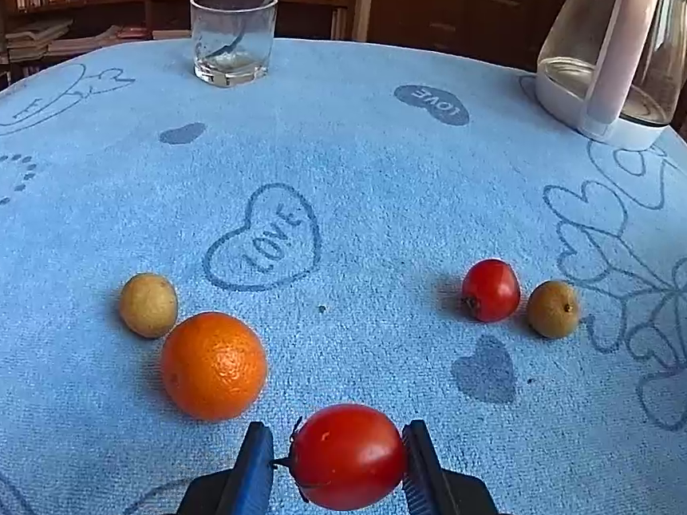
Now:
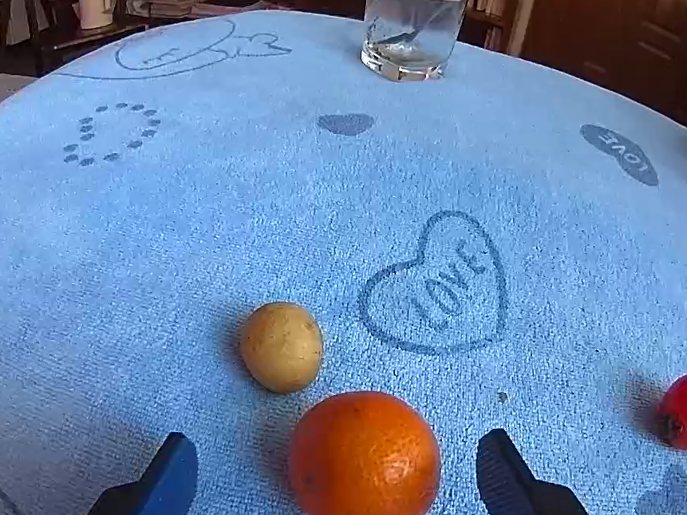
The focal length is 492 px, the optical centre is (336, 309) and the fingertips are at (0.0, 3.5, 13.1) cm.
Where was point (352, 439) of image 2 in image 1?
[190, 341]
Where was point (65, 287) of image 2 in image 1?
out of view
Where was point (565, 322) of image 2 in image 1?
[372, 246]
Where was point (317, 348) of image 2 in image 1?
[172, 299]
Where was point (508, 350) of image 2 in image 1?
[324, 275]
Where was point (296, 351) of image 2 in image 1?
[156, 303]
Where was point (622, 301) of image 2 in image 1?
[425, 222]
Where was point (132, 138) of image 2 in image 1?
[16, 183]
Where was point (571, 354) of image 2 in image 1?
[379, 269]
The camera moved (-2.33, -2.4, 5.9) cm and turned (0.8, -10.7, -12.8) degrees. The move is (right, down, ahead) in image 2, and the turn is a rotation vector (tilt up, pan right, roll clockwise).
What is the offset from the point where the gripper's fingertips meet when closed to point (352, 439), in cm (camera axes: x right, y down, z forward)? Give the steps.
Same point in image 1: (190, 341)
Lens distortion: small
With the camera's turn undone = (190, 341) rotated by (-0.8, 10.7, 12.8) degrees = (281, 325)
Parallax in y = 325 - 439 = -114 px
Pixels from centre = 325 - 309 = 16 px
Depth = (focal length · move down - pixels from centre · move ahead) / parallax = (492 · (-2.4) - 16 · 5.9) / (-114) = (-1180.8 - 94.4) / (-114) = -1275.2 / (-114) = 11.2 cm
Right of the camera = (x - centre x) · depth / focal length = (352 - 336) · 11.2 / 492 = 0.4 cm
Down from the camera = (y - centre y) · depth / focal length = (439 - 309) · 11.2 / 492 = 3.0 cm
Offset = (right, down, depth) - fingertips = (0.4, 3.0, 11.2) - (0.0, 3.5, 13.1) = (0.4, -0.5, -1.9) cm
Would the fingertips close on that exact spot? yes
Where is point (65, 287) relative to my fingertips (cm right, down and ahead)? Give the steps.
Same point in image 1: out of view, so can't triangulate
Estimated depth ≈ 16.5 cm
Right of the camera ≈ -10.2 cm
Down from the camera ≈ -0.8 cm
Offset = (right, down, depth) - fingertips = (-10.2, -0.8, 16.5) - (0.0, 3.5, 13.1) = (-10.2, -4.3, 3.4) cm
Would the fingertips close on that exact spot? no
